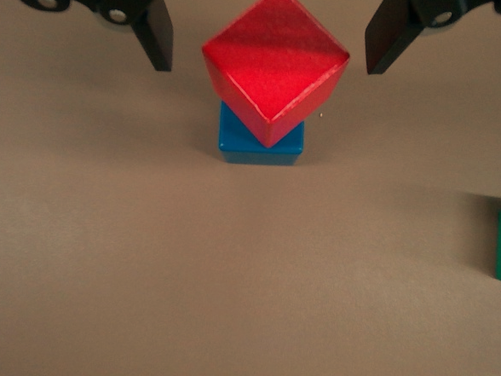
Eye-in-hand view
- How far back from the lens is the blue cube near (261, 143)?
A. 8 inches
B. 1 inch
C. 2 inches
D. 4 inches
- A.
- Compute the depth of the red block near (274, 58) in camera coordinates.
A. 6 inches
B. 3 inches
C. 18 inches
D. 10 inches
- A.
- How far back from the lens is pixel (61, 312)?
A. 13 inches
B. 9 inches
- B.
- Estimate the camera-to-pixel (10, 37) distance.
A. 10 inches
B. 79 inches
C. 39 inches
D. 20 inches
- A.
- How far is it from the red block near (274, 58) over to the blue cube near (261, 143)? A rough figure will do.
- 2 inches
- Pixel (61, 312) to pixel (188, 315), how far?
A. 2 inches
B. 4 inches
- B.
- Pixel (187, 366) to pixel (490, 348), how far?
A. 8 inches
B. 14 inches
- A.
